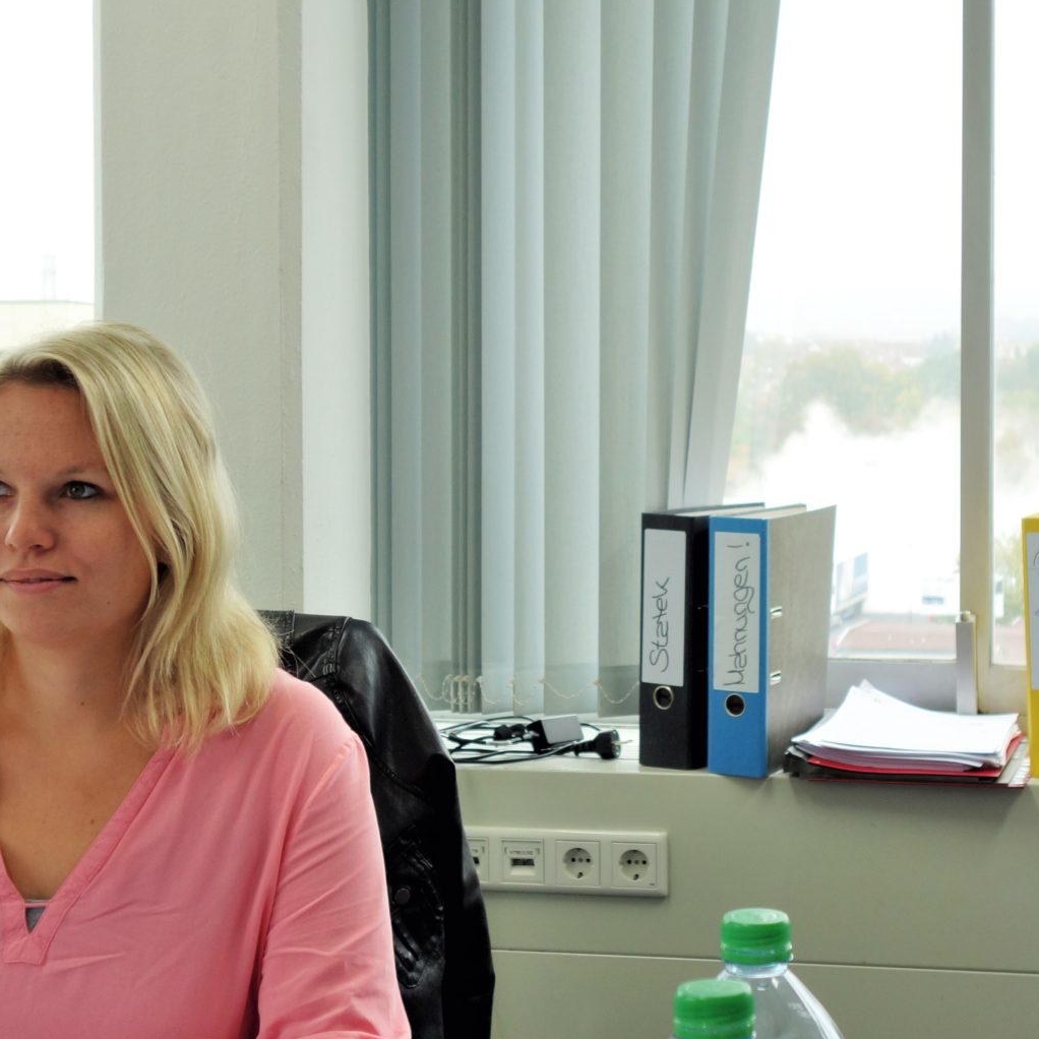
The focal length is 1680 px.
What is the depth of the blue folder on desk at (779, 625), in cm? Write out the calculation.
Edges: (767, 509), (765, 776)
Real span ≈ 32.6 cm
Apparent span = √((767 − 765)² + (776 − 509)²) = 267 px
Distance from the camera = focal length × real span / apparent span = 1680 × 32.6 / 267 = 205.1 cm
